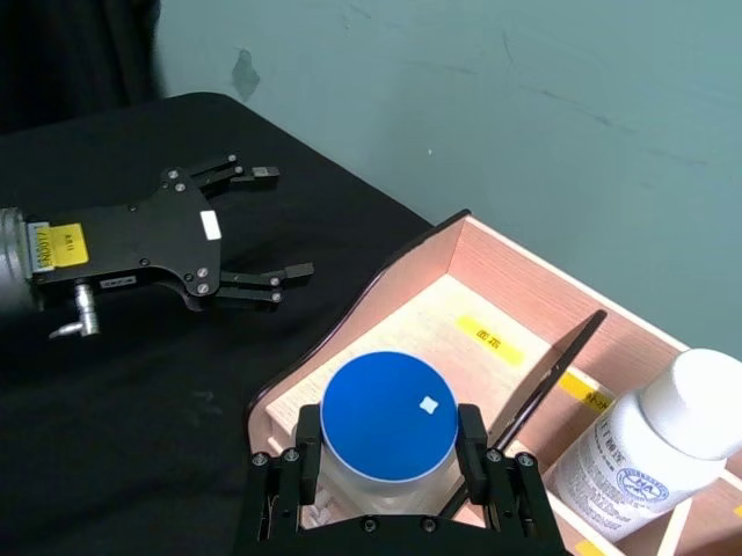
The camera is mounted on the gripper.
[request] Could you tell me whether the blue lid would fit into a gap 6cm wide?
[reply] Yes
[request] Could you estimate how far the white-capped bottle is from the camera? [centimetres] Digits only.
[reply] 17
